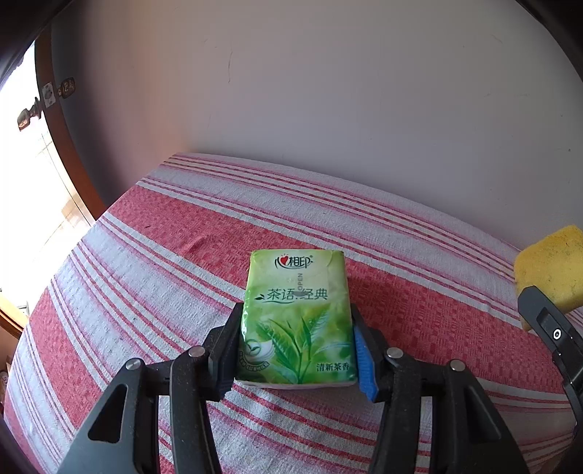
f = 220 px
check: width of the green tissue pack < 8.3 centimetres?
yes
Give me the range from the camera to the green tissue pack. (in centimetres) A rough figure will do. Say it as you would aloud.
nine centimetres
